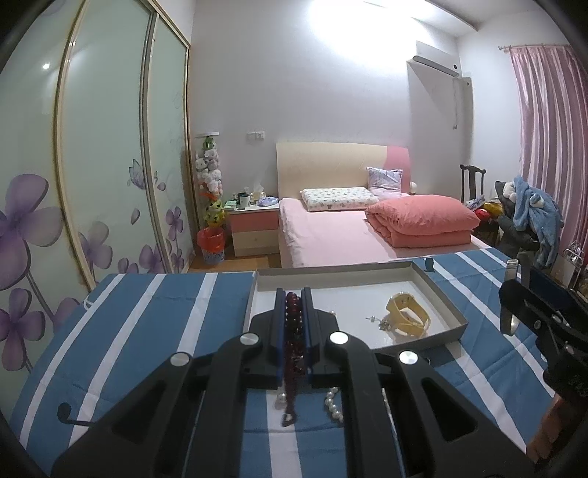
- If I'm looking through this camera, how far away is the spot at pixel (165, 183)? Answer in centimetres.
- about 148.9 cm
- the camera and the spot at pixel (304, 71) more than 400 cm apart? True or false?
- false
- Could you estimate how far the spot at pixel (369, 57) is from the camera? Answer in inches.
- about 69.9 in
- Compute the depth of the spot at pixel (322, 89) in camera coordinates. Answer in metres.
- about 1.907 m
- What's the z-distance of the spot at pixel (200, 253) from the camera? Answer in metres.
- about 2.147 m
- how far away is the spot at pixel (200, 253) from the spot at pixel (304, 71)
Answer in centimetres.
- about 214.2 cm
